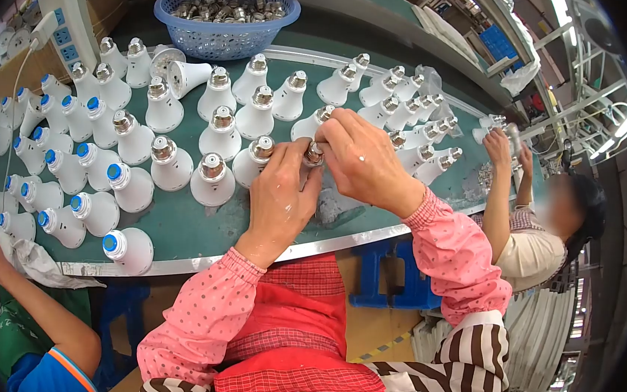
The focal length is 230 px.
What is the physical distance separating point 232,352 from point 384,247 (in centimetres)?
89.2

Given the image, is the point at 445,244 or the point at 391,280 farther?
the point at 391,280

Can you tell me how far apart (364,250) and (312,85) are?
891 mm

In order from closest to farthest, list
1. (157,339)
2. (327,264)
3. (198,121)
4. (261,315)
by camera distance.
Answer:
(157,339) < (198,121) < (261,315) < (327,264)

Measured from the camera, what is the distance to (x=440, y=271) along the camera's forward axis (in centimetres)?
26.2

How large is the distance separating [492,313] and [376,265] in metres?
0.85

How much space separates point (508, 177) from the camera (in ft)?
1.35

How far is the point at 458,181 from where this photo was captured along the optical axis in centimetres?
56.1

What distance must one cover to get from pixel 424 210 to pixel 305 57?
0.40 meters

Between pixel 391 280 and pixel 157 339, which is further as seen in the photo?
pixel 391 280

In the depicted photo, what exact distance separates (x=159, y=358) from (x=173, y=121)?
32.9 cm

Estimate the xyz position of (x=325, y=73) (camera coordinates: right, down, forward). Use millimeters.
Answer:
(29, -273, 457)

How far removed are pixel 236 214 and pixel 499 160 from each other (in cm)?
59.7

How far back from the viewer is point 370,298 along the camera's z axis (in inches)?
40.66

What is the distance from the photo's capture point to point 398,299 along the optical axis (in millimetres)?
886

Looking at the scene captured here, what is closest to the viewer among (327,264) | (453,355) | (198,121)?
(453,355)

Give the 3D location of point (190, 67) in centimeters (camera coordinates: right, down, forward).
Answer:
(-18.7, -20.0, 27.6)

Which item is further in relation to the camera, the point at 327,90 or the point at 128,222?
the point at 327,90

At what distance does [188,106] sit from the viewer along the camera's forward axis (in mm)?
314

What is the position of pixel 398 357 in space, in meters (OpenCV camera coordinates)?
(0.606, 1.112, 1.211)

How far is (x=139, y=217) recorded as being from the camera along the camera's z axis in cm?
25.0

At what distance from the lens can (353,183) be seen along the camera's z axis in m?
0.25

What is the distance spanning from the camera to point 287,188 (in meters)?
0.24
